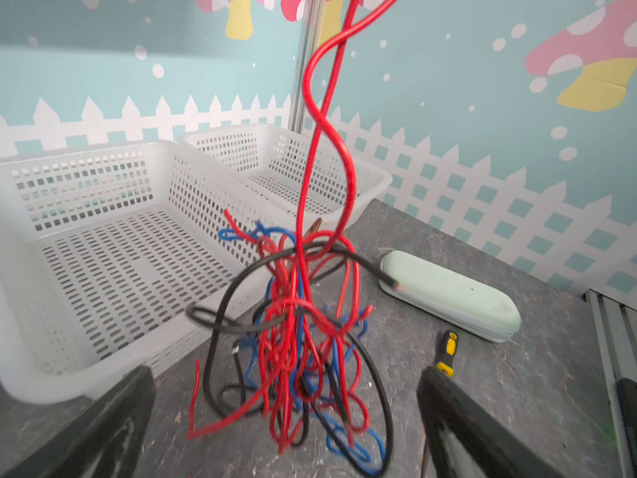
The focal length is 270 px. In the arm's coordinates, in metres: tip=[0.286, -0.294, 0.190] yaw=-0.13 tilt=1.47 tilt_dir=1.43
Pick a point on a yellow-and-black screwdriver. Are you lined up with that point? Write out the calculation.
Yellow-and-black screwdriver: at (448, 347)
Going straight down, the gripper lands: below the picture
Gap right in the picture: about 0.228 m
Gap up in the picture: about 0.151 m
Picture right, in the arm's axes = (cos(yaw), sin(yaw)) = (cos(-0.13), sin(-0.13)) = (0.992, -0.130)
Picture up, in the arm's axes = (-sin(yaw), cos(yaw)) = (0.130, 0.992)
Move = gap right * picture right + gap up * picture up = 0.228 * (0.992, -0.130) + 0.151 * (0.130, 0.992) = (0.246, 0.120) m
Goal = tip + move = (0.286, -0.294) + (0.246, 0.120) = (0.532, -0.174) m
Distance to move = sqrt(0.246^2 + 0.120^2) = 0.274 m
Lined up (within 0.02 m)? 0.274 >= 0.02, so no
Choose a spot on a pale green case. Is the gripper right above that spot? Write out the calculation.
Pale green case: at (451, 296)
Going straight down, the gripper lands: below the picture
Gap right in the picture: about 0.248 m
Gap up in the picture: about 0.206 m
Picture right, in the arm's axes = (cos(yaw), sin(yaw)) = (cos(-0.13), sin(-0.13)) = (0.992, -0.130)
Picture up, in the arm's axes = (-sin(yaw), cos(yaw)) = (0.130, 0.992)
Move = gap right * picture right + gap up * picture up = 0.248 * (0.992, -0.130) + 0.206 * (0.130, 0.992) = (0.273, 0.172) m
Goal = tip + move = (0.286, -0.294) + (0.273, 0.172) = (0.559, -0.122) m
Distance to move = sqrt(0.273^2 + 0.172^2) = 0.323 m
Lined up (within 0.02 m)? 0.323 >= 0.02, so no
